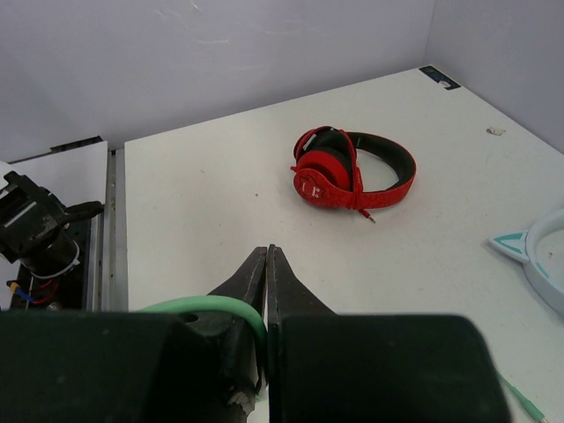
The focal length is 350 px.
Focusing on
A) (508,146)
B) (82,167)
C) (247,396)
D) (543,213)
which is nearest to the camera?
(247,396)

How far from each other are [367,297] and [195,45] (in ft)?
1.75

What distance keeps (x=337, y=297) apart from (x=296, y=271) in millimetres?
63

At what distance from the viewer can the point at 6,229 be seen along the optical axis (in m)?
0.37

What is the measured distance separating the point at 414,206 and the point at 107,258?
46.1 cm

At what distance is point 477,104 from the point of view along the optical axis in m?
0.67

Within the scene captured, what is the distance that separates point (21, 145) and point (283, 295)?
77.5 centimetres

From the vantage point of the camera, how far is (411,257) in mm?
452

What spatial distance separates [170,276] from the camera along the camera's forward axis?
46.6 cm

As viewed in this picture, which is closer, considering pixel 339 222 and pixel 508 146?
pixel 339 222

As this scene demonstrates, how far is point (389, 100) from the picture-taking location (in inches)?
27.87

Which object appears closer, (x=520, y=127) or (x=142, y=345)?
(x=142, y=345)

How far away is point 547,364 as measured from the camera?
0.35 m

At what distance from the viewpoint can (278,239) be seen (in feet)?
1.61

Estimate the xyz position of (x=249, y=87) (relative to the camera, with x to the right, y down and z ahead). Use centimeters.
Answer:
(-6.8, -27.1, 72.3)

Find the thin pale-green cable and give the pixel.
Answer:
[207, 304]

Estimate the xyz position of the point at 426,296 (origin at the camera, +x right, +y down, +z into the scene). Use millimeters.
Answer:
(174, 96, 414)

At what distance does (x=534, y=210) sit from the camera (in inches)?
19.12
